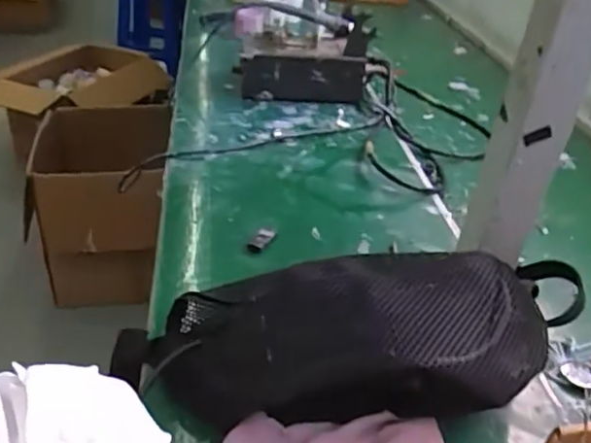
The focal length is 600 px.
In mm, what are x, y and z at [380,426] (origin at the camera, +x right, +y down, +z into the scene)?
(56, 136, 392)

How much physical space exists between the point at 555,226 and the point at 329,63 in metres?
0.396

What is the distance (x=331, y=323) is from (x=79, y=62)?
97.93 inches

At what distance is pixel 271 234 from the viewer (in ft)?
1.903

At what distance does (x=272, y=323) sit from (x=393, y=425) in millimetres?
104

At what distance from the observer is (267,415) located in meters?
0.372

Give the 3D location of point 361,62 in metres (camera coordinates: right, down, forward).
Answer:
(0.094, -0.229, 0.879)

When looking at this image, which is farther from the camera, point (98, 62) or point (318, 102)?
point (98, 62)

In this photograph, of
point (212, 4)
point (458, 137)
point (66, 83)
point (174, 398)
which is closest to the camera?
point (174, 398)

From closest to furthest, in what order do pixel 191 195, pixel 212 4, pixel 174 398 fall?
pixel 174 398 < pixel 191 195 < pixel 212 4

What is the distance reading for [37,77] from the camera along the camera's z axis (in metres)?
2.465

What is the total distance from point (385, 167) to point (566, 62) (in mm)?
329

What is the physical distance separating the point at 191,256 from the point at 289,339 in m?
0.185

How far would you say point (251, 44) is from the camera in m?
0.903

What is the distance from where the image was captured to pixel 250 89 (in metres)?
0.896

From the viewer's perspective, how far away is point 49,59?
8.349ft

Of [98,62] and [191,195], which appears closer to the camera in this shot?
[191,195]

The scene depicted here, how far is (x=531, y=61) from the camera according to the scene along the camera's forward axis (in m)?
0.441

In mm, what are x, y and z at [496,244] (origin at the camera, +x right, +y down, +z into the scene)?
(168, 20, 510)

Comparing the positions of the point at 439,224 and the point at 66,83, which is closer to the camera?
the point at 439,224

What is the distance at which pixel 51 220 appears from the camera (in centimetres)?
145.2

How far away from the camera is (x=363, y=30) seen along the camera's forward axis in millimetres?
873

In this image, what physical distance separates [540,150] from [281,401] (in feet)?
0.880
